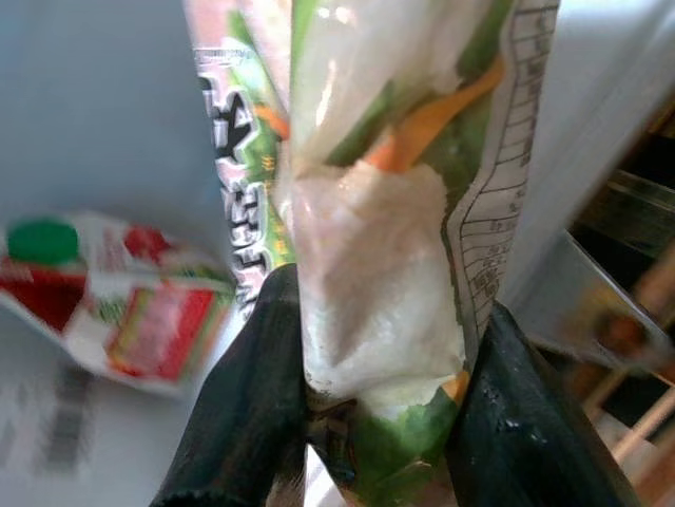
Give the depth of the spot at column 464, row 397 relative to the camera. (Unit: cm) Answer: 6.2 centimeters
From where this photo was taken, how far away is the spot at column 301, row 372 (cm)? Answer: 6.0 centimeters
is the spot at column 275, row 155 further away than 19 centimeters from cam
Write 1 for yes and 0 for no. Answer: 0
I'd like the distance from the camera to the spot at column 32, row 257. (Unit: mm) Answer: 210 millimeters
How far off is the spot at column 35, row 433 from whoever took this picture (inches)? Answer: 9.0 inches
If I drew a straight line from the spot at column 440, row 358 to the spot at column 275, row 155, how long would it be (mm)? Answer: 72 millimeters
